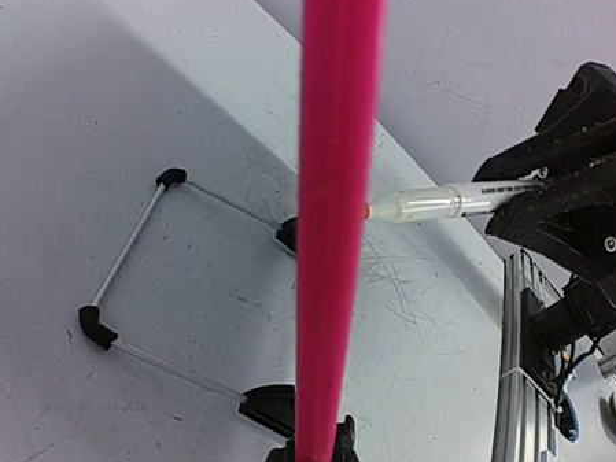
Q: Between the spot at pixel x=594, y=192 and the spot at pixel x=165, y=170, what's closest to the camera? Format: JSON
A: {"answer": "spot at pixel x=594, y=192"}
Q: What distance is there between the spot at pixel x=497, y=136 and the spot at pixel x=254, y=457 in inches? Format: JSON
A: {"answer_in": 24.1}
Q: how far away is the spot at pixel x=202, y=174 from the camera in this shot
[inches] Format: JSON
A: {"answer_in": 14.6}
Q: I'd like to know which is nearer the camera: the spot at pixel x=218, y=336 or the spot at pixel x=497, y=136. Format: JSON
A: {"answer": "spot at pixel x=218, y=336"}
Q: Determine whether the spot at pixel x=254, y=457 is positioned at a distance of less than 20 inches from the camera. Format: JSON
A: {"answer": true}
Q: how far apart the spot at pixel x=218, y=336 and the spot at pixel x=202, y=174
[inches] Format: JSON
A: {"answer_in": 5.7}
